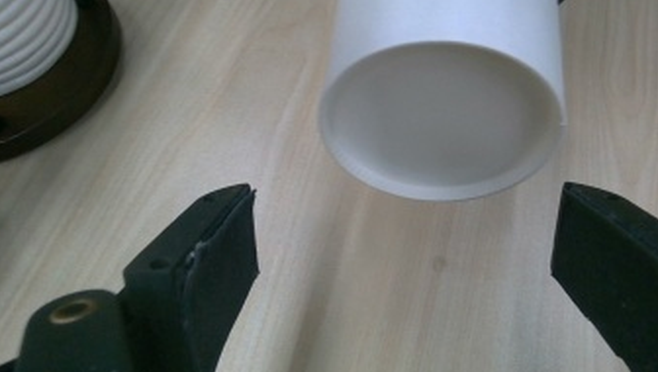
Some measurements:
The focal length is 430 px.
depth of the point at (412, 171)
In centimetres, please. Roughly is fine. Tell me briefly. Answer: Roughly 11 cm from the viewpoint.
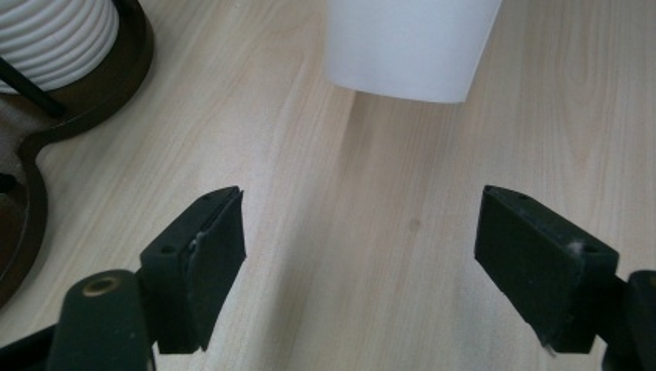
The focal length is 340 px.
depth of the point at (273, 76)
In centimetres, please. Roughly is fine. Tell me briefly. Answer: Roughly 18 cm from the viewpoint.
